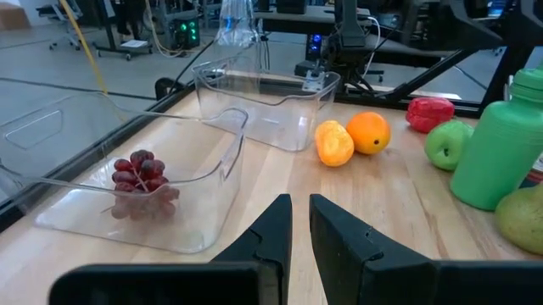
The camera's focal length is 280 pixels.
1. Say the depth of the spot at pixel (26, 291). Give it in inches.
Looks like 10.0 in.
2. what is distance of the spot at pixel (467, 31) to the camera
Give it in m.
Somewhere near 0.315 m.
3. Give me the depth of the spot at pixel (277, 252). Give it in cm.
Maybe 6.3 cm.
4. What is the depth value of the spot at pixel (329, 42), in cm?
Its depth is about 63.5 cm.
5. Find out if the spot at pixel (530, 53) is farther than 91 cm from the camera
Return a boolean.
False
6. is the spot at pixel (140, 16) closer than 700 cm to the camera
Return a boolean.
True
